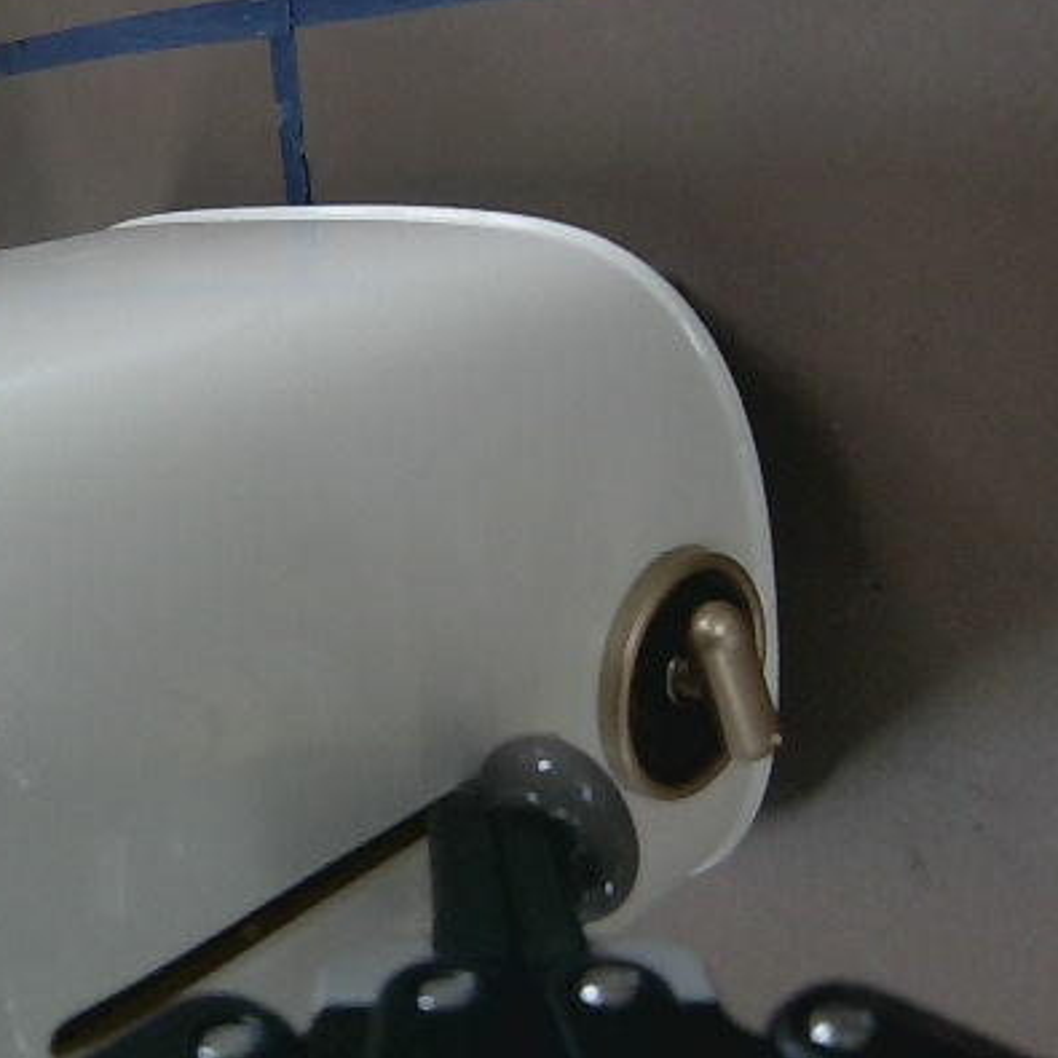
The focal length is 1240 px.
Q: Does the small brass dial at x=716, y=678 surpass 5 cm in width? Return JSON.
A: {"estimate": false}
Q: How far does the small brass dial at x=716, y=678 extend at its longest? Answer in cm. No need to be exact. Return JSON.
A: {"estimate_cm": 4}
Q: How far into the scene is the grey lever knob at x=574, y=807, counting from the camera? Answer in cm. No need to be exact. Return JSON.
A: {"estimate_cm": 16}
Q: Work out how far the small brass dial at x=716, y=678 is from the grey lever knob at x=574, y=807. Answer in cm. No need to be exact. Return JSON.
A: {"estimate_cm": 4}
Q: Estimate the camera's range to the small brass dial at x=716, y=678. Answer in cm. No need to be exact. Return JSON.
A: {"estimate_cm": 19}
